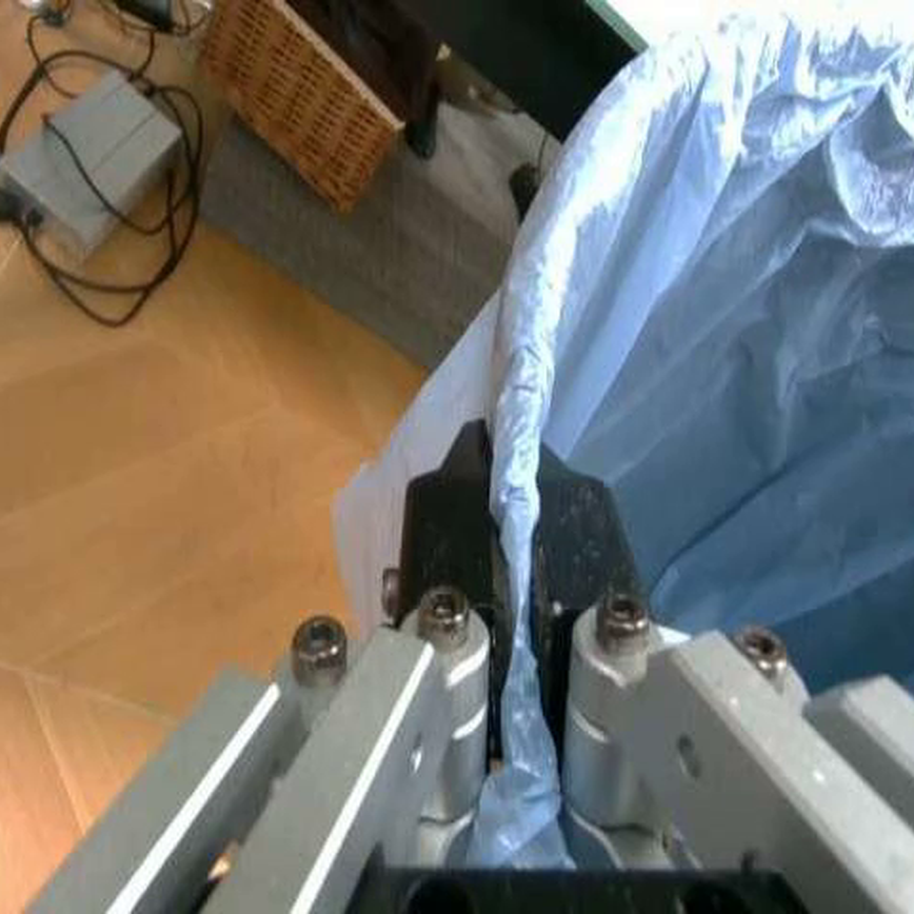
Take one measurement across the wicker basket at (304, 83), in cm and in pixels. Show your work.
Actual size ≈ 17.1 cm
Edge pixels: (257, 131), (335, 53)
Size in the image = √((335 − 257)² + (131 − 53)²) = 110 px
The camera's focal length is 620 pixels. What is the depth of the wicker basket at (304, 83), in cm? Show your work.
Depth = focal length × actual size ÷ size in the image = 620 × 17.1 ÷ 110 = 96.4 cm
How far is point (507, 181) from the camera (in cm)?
135.9
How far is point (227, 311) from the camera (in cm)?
97.9
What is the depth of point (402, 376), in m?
1.13
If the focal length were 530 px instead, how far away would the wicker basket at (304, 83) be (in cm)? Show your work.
Depth = focal length × actual size ÷ size in the image = 530 × 17.1 ÷ 110 = 82.4 cm
